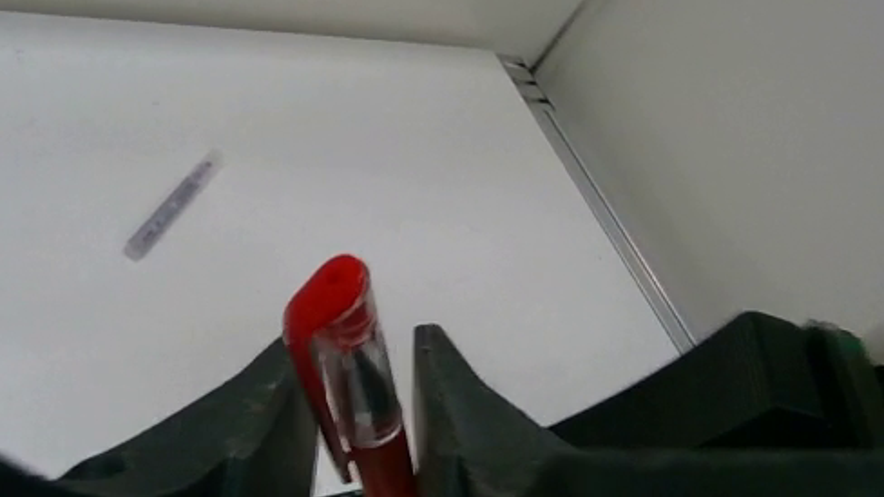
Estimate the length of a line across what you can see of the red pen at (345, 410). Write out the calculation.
Real size ≈ 1.4 cm
Opposite edges: (316, 417), (397, 398)
Apparent size = √((397 − 316)² + (417 − 398)²) = 83 px
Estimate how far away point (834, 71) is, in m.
0.669
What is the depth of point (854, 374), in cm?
11.9
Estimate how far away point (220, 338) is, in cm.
47.2
